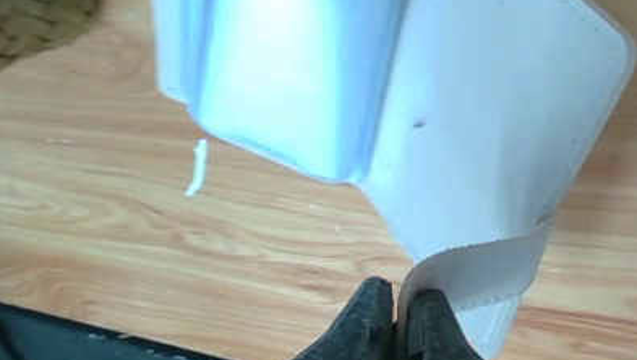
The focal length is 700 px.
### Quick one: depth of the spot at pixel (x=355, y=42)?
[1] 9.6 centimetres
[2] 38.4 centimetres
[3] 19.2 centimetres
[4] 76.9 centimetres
3

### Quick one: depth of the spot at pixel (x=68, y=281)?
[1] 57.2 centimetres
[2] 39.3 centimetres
2

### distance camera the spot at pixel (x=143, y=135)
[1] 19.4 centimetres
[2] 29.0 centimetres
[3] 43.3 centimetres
2

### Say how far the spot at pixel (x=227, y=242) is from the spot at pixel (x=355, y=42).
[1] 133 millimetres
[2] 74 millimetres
1

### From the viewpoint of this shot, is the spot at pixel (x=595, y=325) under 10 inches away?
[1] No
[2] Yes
2

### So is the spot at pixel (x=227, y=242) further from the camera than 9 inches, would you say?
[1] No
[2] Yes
2

